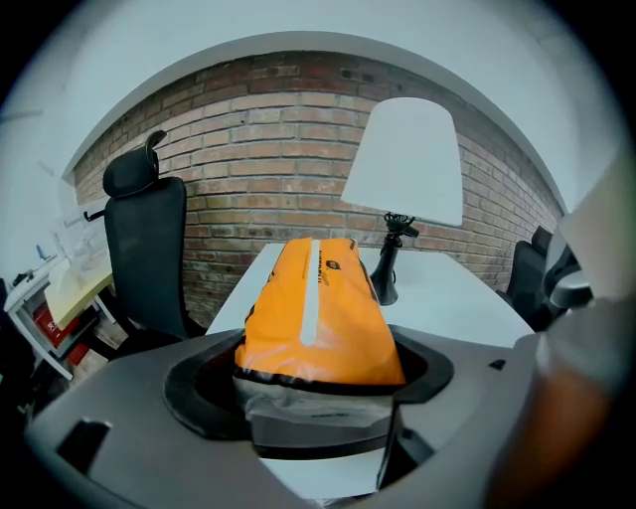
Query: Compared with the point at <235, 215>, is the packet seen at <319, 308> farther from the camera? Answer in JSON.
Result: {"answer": false}
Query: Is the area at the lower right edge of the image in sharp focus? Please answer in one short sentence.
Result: No, the area at the lower right edge is blurred.
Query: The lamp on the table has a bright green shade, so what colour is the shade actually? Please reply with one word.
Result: White
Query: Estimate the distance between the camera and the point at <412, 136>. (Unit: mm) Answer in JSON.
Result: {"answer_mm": 142}
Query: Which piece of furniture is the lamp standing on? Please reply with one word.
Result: Table
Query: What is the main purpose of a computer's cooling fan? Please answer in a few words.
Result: To prevent overheating
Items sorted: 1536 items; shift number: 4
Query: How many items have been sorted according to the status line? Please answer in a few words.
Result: 1536 items
